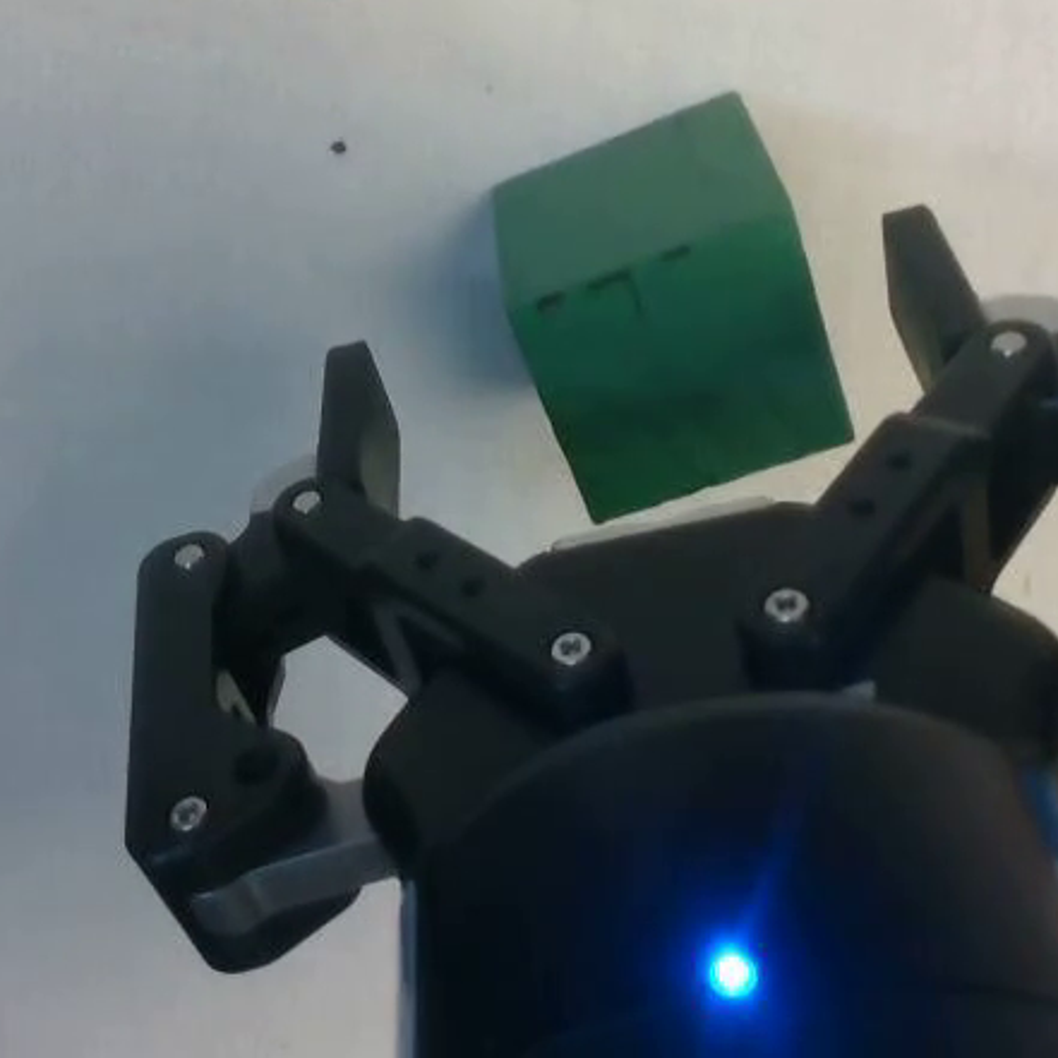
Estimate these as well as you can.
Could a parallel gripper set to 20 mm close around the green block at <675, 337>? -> No.
